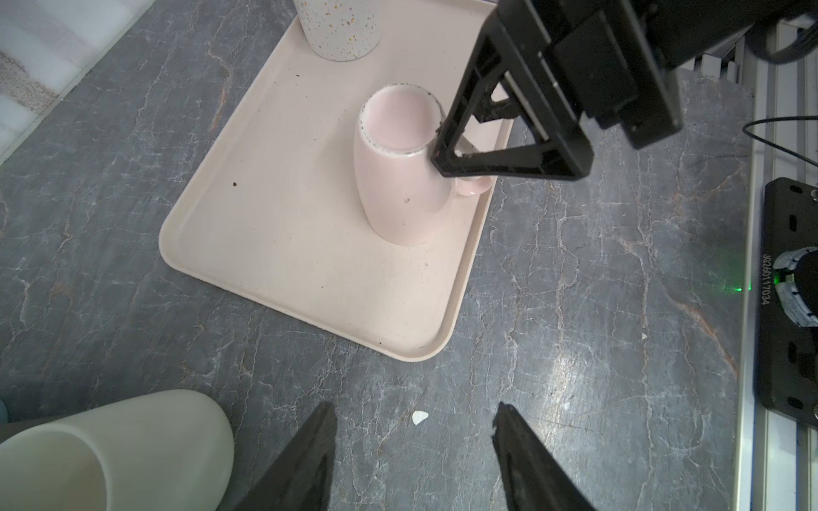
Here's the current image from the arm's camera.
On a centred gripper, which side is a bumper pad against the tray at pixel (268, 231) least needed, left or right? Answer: right
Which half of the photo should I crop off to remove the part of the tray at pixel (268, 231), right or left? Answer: left
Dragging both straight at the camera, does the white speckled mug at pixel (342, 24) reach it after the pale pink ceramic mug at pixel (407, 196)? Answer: yes
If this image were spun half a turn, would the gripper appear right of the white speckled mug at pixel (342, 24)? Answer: no
